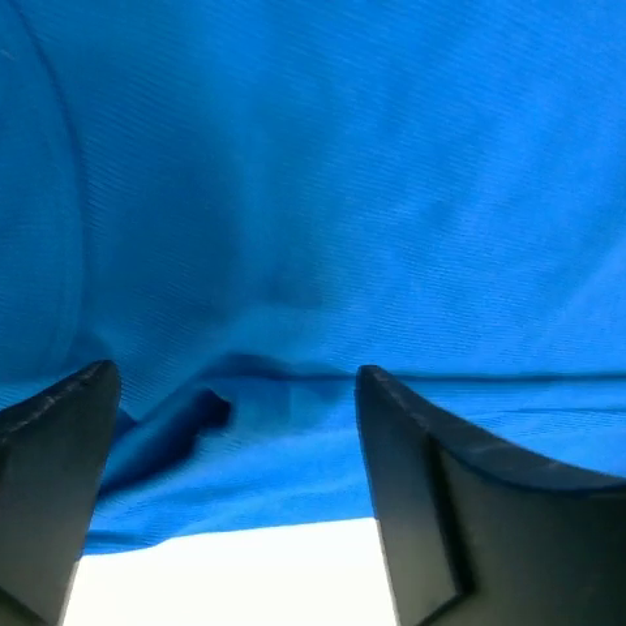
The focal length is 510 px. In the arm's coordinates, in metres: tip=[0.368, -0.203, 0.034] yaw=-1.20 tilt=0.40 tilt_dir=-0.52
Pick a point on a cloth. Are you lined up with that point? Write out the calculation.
Cloth: pixel (245, 201)
Spot straight below the gripper: (218, 339)
Offset right in the image ≈ 0.010 m
Offset up in the image ≈ 0.047 m
Image right, in the arm's axes = (cos(yaw), sin(yaw)) = (cos(-1.20), sin(-1.20)) = (0.362, -0.932)
Image up, in the arm's axes = (-sin(yaw), cos(yaw)) = (0.932, 0.362)
Move = offset right * image right + offset up * image up = 0.010 * (0.362, -0.932) + 0.047 * (0.932, 0.362) = (0.047, 0.008) m
Target = tip + move = (0.368, -0.203) + (0.047, 0.008) = (0.415, -0.195) m
Distance to move = sqrt(0.047^2 + 0.008^2) = 0.048 m
Lined up (within 0.02 m)? 0.048 >= 0.02, so no
